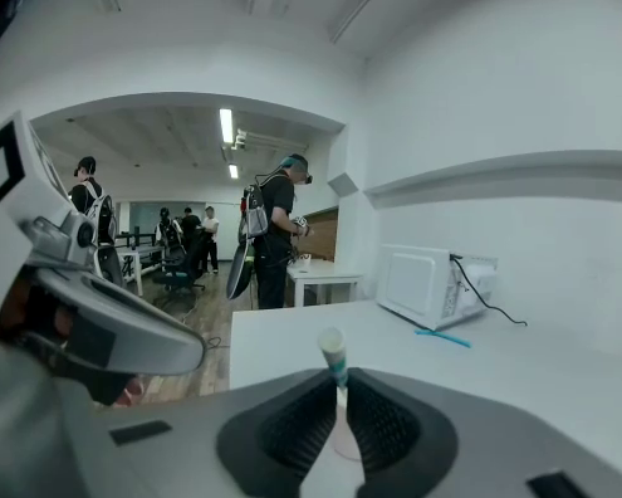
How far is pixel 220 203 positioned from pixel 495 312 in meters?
6.179

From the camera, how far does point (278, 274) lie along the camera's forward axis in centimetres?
150.0

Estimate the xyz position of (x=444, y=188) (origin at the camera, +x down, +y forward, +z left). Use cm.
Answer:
(-41.5, 102.2, -82.8)

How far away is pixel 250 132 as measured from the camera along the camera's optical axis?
3.186 m

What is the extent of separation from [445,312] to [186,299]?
10.564ft

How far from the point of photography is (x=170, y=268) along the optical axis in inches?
92.78

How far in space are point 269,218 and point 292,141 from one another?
2.770 metres

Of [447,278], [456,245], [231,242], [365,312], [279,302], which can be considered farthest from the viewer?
[231,242]

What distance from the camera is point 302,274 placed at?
1.340m

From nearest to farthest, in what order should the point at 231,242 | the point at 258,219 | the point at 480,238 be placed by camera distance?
1. the point at 480,238
2. the point at 258,219
3. the point at 231,242

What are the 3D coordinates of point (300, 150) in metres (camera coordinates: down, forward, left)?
(-2.014, 3.753, 0.236)

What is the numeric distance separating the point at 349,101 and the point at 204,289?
3560 mm

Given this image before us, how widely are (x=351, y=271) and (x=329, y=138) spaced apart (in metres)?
2.127

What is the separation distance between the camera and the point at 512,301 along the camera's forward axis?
1.863 feet

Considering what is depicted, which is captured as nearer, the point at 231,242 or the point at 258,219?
the point at 258,219

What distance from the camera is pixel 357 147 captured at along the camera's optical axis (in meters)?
1.638

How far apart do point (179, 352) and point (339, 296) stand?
1.925 m

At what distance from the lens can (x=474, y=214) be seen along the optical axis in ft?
2.688

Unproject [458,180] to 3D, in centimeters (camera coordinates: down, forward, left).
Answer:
(-44.3, 92.5, -86.0)

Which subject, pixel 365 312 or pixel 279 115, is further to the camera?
pixel 279 115

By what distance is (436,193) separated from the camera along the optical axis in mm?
1077

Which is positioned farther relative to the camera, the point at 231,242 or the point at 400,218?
the point at 231,242

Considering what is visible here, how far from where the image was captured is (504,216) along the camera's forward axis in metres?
0.654
